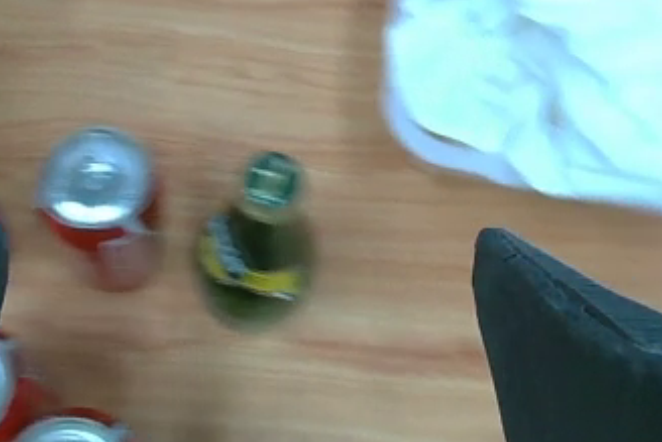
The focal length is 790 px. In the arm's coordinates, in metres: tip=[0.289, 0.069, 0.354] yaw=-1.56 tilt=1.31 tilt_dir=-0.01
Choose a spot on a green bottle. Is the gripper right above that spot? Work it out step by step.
Green bottle: at (257, 247)
Where the gripper would land: (216, 427)
Error right in the picture ≈ 0.015 m
Error up in the picture ≈ 0.065 m
Picture right, in the arm's axes = (cos(yaw), sin(yaw)) = (cos(-1.56), sin(-1.56)) = (0.011, -1.000)
Picture up, in the arm's axes = (-sin(yaw), cos(yaw)) = (1.000, 0.011)
Move = error right * picture right + error up * picture up = 0.015 * (0.011, -1.000) + 0.065 * (1.000, 0.011) = (0.065, -0.014) m
Target = tip + move = (0.289, 0.069) + (0.065, -0.014) = (0.354, 0.055) m
Length of the move = sqrt(0.065^2 + (-0.014)^2) = 0.066 m
Lined up (within 0.02 m)? 0.066 >= 0.02, so no
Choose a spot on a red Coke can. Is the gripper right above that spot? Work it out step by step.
Red Coke can: at (99, 186)
Where the gripper would land: (216, 427)
Error right in the picture ≈ -0.062 m
Error up in the picture ≈ 0.102 m
Picture right, in the arm's axes = (cos(yaw), sin(yaw)) = (cos(-1.56), sin(-1.56)) = (0.011, -1.000)
Picture up, in the arm's axes = (-sin(yaw), cos(yaw)) = (1.000, 0.011)
Move = error right * picture right + error up * picture up = -0.062 * (0.011, -1.000) + 0.102 * (1.000, 0.011) = (0.101, 0.063) m
Target = tip + move = (0.289, 0.069) + (0.101, 0.063) = (0.390, 0.132) m
Length of the move = sqrt(0.101^2 + 0.063^2) = 0.119 m
Lined up (within 0.02 m)? 0.119 >= 0.02, so no
